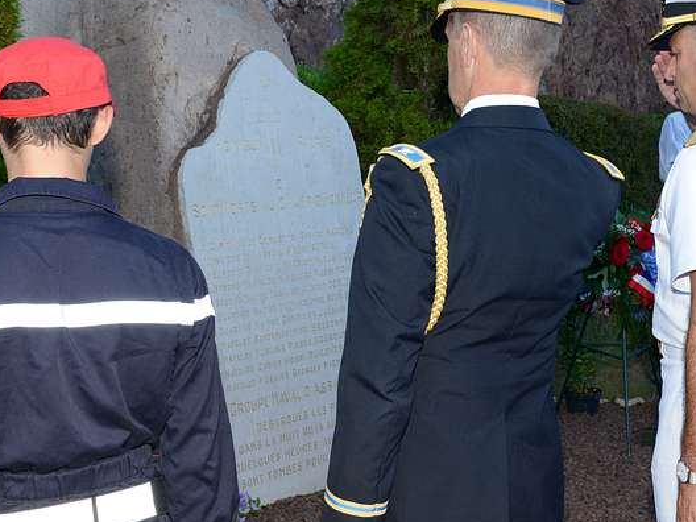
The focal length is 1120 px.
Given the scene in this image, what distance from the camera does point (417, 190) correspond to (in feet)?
8.28

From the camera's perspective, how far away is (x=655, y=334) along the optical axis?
3243mm

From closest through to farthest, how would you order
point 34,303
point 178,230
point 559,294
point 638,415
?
point 34,303 < point 559,294 < point 178,230 < point 638,415

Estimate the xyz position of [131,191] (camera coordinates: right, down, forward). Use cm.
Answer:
(-103, -33, 540)

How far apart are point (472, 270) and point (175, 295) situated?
0.67 m

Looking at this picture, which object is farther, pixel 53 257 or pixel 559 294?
pixel 559 294

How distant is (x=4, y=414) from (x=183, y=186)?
112 inches

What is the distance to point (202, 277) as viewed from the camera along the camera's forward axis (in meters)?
2.56

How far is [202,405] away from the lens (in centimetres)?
251

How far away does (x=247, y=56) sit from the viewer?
5552 millimetres

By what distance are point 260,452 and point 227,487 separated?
9.51 feet

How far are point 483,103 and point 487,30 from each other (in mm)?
184

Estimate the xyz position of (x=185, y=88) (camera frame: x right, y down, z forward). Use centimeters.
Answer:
(-78, -83, 543)

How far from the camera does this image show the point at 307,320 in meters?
5.54

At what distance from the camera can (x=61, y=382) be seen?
2303 millimetres

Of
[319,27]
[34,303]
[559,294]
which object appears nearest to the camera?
[34,303]

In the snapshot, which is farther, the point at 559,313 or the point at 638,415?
the point at 638,415

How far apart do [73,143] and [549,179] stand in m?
1.12

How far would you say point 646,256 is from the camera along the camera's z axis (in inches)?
260

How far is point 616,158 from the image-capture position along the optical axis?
1548cm

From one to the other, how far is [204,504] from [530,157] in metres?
1.11

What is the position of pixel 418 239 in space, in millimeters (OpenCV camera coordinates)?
(159, -49, 2516)

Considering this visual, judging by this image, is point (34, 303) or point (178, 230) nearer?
point (34, 303)
